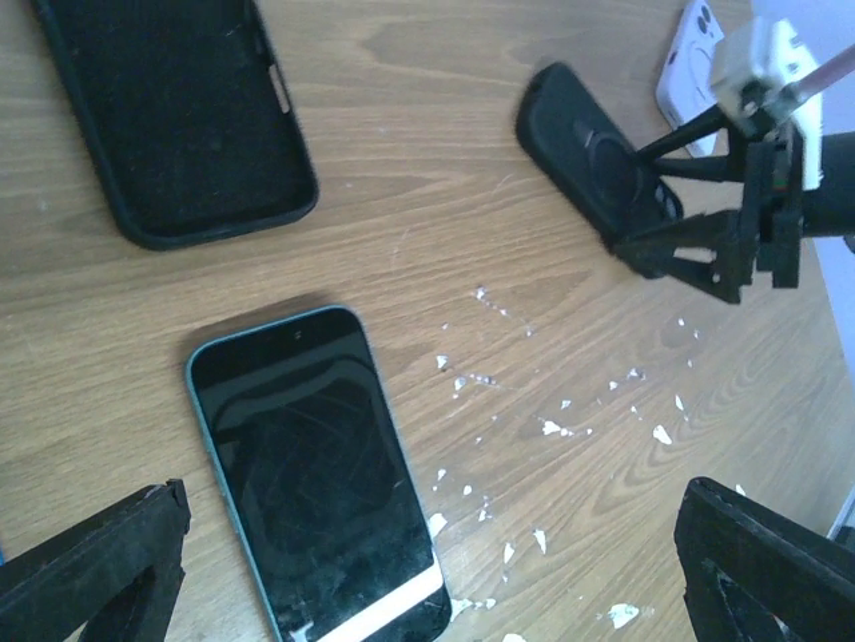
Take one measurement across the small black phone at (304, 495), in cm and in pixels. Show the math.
Actual size ≈ 7.1 cm
Edge pixels: (233, 519), (405, 464)
Size in pixels = √((405 − 233)² + (519 − 464)²) = 181 px
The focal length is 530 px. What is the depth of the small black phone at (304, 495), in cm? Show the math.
Depth = focal length × actual size ÷ size in pixels = 530 × 7.1 ÷ 181 = 20.8 cm
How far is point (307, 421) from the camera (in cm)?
20.0
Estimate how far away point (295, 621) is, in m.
0.187
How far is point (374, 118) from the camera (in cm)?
24.9
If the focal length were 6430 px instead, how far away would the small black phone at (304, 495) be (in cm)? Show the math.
Depth = focal length × actual size ÷ size in pixels = 6430 × 7.1 ÷ 181 = 252.2 cm
